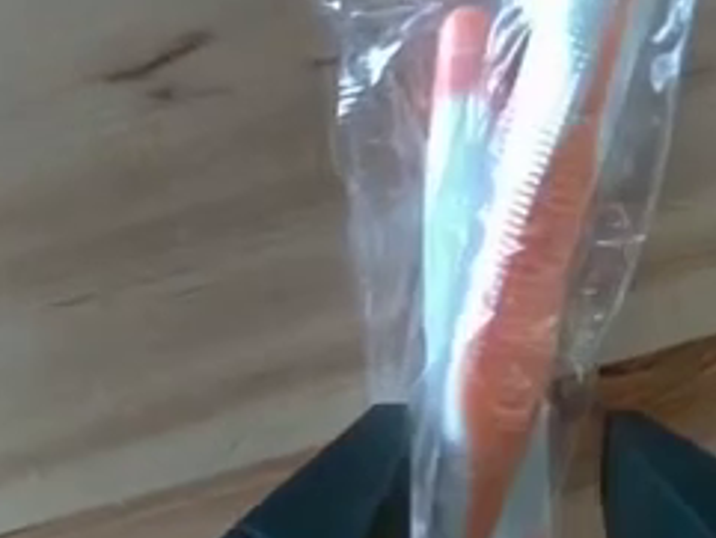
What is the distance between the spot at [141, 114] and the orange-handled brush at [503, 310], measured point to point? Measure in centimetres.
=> 4.9cm
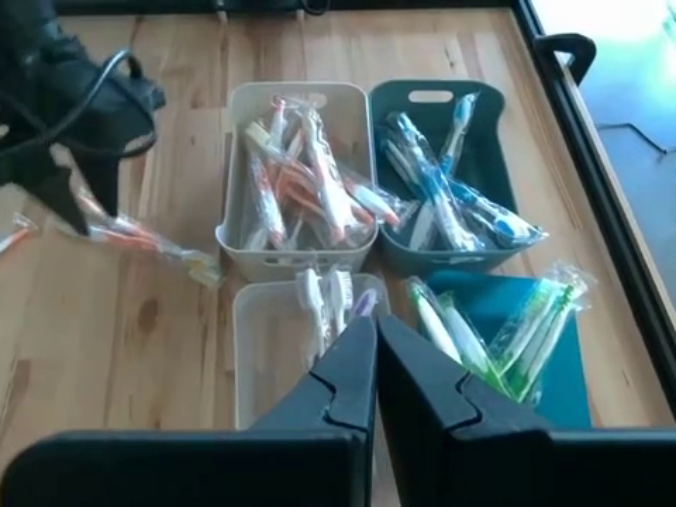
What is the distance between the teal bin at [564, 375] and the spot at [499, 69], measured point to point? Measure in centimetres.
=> 42.2cm
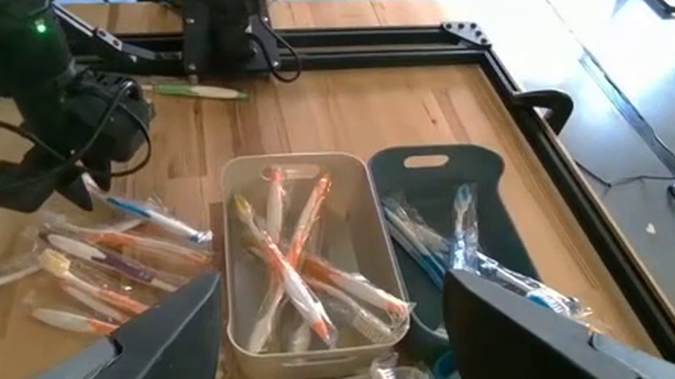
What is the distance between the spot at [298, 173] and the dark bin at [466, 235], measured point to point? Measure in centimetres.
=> 16.9cm
